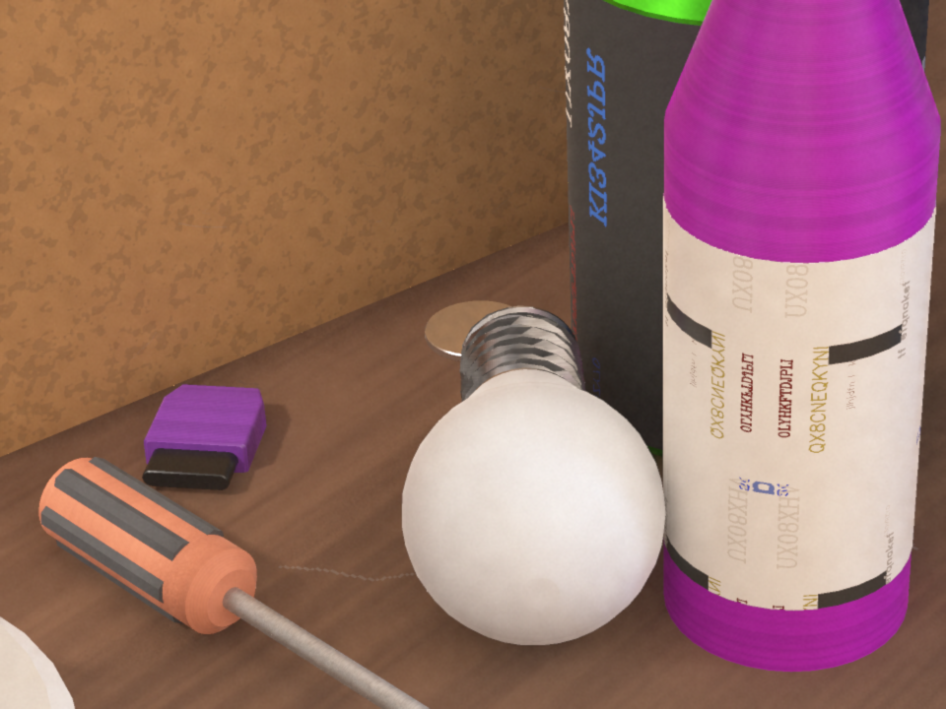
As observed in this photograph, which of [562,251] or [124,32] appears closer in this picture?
[124,32]

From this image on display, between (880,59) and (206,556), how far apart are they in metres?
0.162

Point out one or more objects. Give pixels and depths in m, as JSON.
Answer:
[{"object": "screwdriver", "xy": [180, 565], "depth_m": 0.471}, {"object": "bulb", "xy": [531, 491], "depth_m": 0.443}]

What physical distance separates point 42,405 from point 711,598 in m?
0.163

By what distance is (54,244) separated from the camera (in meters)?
0.521

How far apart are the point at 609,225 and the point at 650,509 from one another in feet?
0.235

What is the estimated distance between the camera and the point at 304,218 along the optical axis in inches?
22.05

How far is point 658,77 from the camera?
1.547ft

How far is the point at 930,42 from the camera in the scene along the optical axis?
27.24 inches

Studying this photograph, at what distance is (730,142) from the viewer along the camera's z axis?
41.0 cm

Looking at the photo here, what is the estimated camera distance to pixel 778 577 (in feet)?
1.481

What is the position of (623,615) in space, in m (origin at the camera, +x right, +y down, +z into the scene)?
(0.030, 0.052, 0.480)

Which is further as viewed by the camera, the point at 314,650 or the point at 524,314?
the point at 524,314

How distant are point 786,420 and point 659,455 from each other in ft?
0.306

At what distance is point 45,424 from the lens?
0.539 m

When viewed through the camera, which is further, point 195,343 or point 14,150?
point 195,343

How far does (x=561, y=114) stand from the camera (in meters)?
0.596

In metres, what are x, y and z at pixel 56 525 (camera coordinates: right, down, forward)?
(-0.084, 0.035, 0.493)
